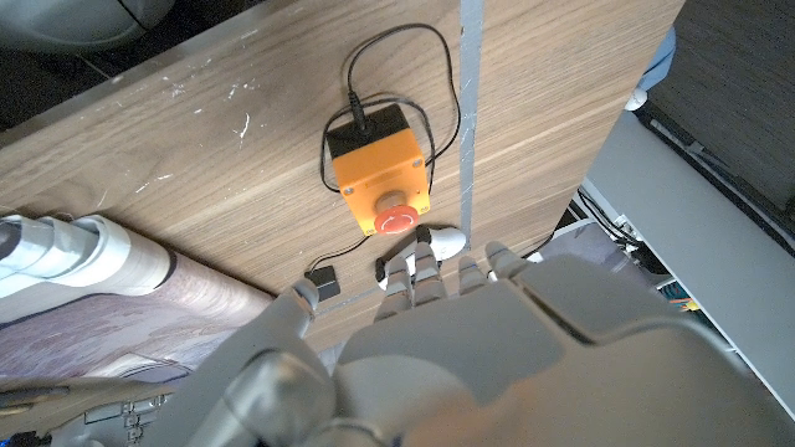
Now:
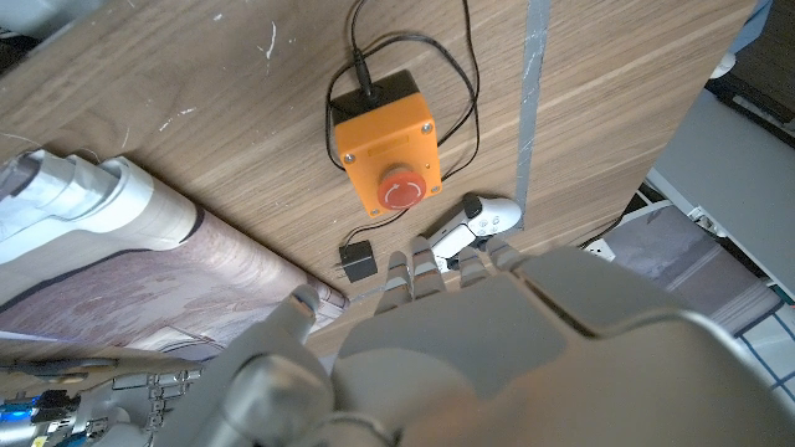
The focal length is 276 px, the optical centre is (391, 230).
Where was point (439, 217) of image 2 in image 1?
[395, 245]
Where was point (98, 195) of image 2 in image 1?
[77, 255]
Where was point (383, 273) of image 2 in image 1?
[346, 291]
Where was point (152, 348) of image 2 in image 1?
[111, 374]
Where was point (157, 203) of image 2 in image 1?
[134, 256]
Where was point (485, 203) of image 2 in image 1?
[433, 233]
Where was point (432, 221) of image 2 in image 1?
[389, 248]
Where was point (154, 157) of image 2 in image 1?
[128, 212]
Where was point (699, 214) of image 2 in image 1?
[623, 221]
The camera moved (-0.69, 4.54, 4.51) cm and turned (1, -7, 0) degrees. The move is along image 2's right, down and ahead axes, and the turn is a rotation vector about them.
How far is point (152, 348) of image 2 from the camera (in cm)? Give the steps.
Match in image 1: (111, 374)
Lens distortion: small, but non-square pixels can throw off triangulation
Depth by eye ~ 43.8 cm
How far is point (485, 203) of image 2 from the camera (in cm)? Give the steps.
Match in image 1: (433, 233)
Lens distortion: small
With the camera's turn undone = (433, 233) rotated by (-1, 7, 0) degrees = (468, 238)
Disparity in y = 238 - 203 = 35 px
Pixels from centre = 238 - 230 = 8 px
Depth = (focal length * move down - pixels from centre * move ahead) / disparity = (276 * 4.54 - 8 * 4.51) / 35 = (1253.04 - 36.08) / 35 = 1216.96 / 35 = 34.8 cm
